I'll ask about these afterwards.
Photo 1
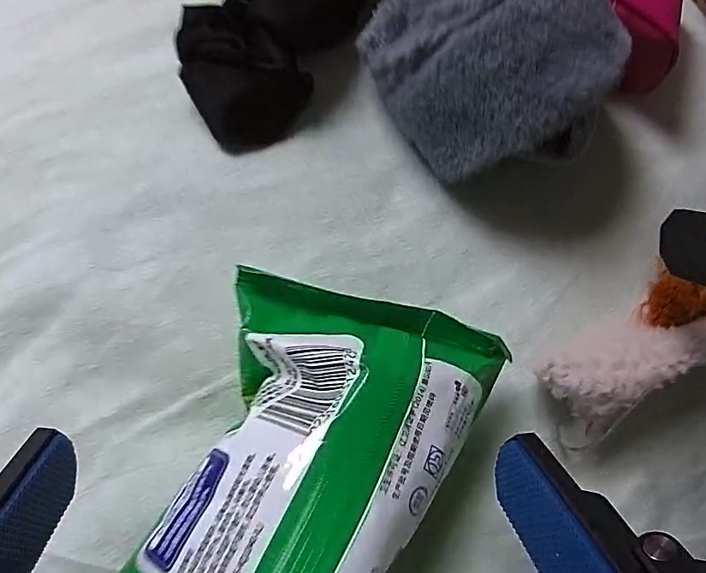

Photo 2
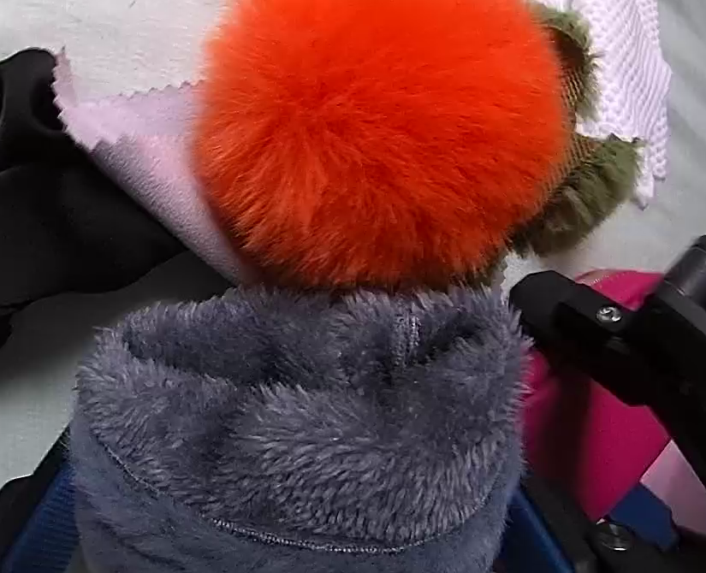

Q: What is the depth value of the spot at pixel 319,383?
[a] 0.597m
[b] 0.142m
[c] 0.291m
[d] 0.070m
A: [d]
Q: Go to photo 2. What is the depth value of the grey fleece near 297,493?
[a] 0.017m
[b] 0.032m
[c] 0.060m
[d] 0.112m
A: [c]
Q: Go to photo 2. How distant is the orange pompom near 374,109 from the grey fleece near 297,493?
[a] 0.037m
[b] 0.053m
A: [b]
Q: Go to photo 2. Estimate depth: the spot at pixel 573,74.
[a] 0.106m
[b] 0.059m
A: [a]
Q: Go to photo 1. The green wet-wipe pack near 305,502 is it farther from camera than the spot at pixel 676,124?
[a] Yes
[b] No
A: [b]
